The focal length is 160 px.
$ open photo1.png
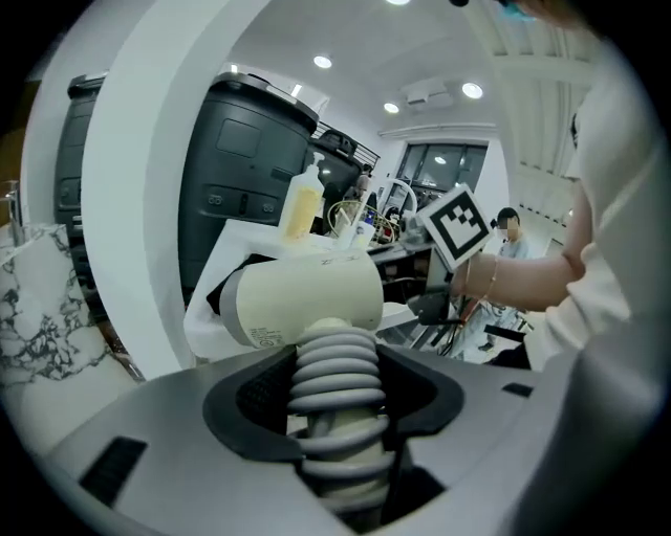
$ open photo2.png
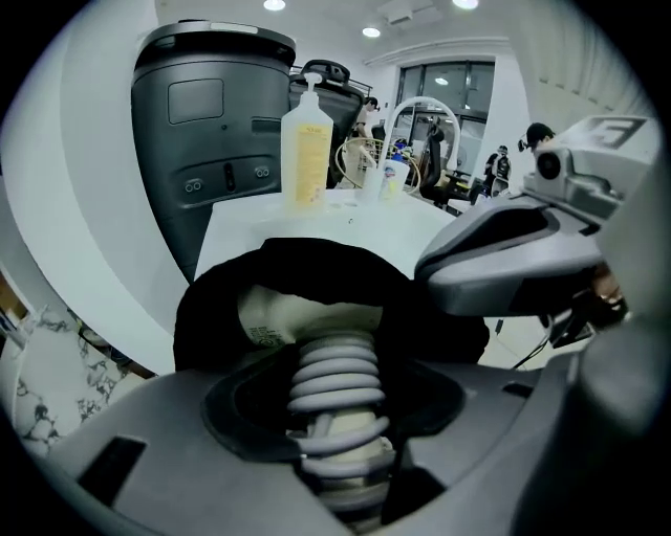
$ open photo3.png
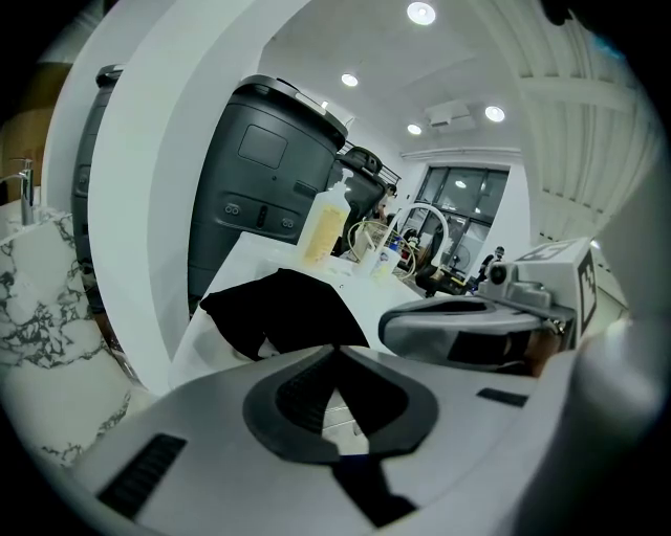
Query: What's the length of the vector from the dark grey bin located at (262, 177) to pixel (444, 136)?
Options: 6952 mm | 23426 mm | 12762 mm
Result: 6952 mm
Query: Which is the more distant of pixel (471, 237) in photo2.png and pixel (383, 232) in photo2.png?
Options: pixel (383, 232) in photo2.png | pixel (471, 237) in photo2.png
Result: pixel (383, 232) in photo2.png
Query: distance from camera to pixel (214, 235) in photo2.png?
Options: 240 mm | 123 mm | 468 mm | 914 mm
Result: 240 mm
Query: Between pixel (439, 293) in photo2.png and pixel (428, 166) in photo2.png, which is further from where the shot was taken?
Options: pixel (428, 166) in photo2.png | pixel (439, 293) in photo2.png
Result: pixel (428, 166) in photo2.png
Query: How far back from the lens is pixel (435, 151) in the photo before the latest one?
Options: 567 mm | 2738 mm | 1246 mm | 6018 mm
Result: 1246 mm
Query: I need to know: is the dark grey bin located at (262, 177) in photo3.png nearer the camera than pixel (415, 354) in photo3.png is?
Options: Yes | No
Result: No
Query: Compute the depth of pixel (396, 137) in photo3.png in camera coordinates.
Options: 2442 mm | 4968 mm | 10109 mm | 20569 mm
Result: 4968 mm
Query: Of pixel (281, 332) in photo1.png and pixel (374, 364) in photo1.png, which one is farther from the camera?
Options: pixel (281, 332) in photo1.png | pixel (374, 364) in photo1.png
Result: pixel (281, 332) in photo1.png
